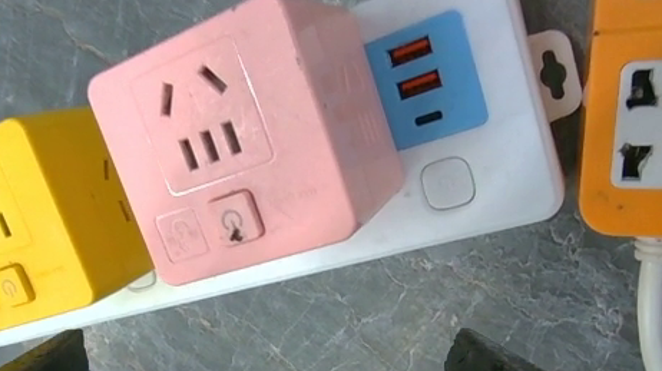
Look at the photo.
To touch the white power strip at pixel column 485, row 176 and then the pink cube at pixel column 240, row 118, should the gripper travel to the right or left?
Left

Trading the positions of the pink cube at pixel column 240, row 118 and the white power strip at pixel column 485, row 176, which of them, the pink cube at pixel column 240, row 118 or the white power strip at pixel column 485, row 176, moves to the left?
The white power strip

